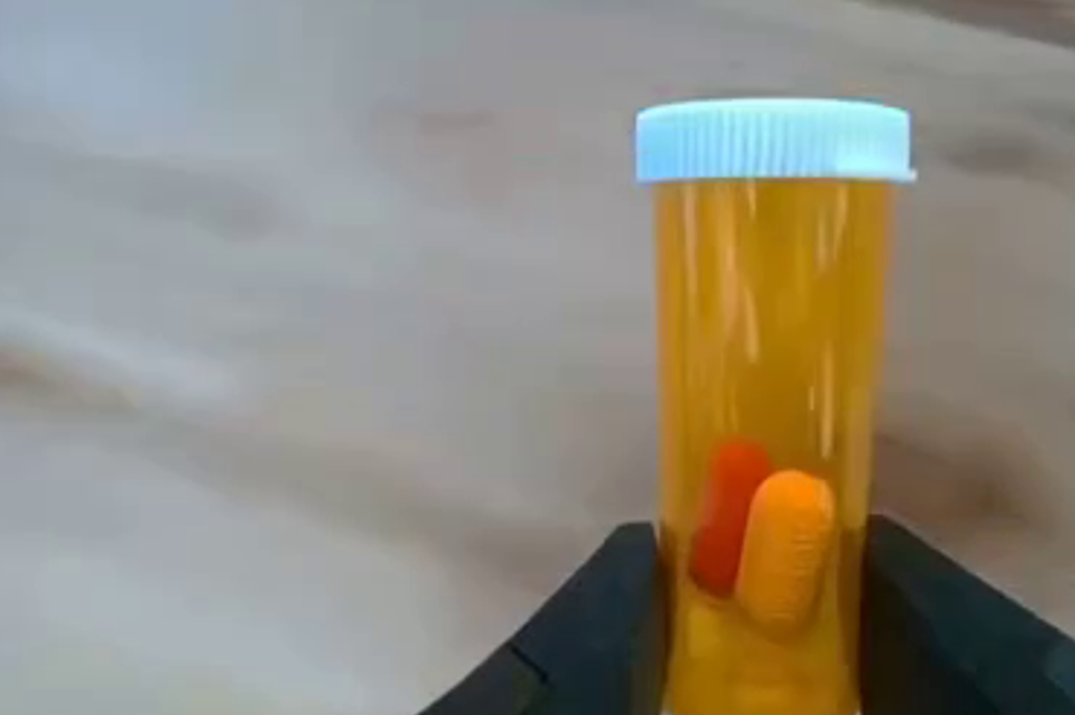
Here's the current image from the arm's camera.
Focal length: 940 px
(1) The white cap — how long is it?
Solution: Approximately 2.6 centimetres
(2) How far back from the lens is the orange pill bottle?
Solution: Approximately 8.6 centimetres
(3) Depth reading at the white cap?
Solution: Approximately 8.8 centimetres
